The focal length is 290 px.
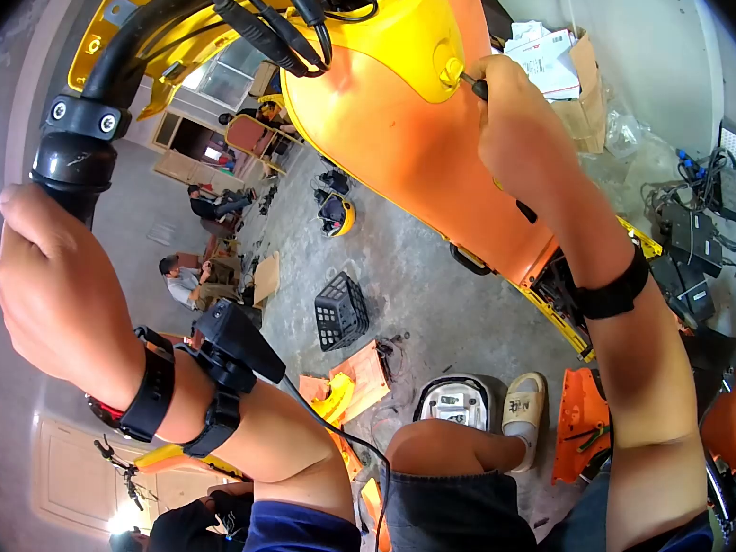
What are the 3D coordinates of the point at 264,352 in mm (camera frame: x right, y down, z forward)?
(-71, 52, 187)

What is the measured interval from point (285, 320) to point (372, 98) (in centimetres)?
170.8

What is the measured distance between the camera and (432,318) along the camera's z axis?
3.360ft

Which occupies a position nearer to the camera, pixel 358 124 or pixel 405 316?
pixel 358 124

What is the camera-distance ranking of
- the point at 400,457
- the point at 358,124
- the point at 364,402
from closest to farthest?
the point at 358,124, the point at 400,457, the point at 364,402

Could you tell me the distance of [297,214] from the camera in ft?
7.37

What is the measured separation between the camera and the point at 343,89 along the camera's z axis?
0.19 m

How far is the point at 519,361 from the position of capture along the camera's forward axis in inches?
28.87

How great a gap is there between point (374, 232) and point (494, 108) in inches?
50.18

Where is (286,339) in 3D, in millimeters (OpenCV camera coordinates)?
(-501, 387, 1705)

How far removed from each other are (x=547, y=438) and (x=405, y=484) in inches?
20.97

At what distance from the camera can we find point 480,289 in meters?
0.92

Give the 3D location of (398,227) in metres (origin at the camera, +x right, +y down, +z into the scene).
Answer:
(0.139, -0.220, 1.299)

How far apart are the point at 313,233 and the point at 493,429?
1.60m

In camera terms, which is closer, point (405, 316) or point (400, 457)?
point (400, 457)

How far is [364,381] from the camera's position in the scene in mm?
1080

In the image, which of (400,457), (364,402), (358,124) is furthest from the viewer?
(364,402)

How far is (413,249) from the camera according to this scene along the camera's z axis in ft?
3.95

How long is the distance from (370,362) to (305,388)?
0.43 meters

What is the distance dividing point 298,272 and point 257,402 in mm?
1727

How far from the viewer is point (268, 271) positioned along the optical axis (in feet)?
7.18

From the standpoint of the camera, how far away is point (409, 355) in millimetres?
1032
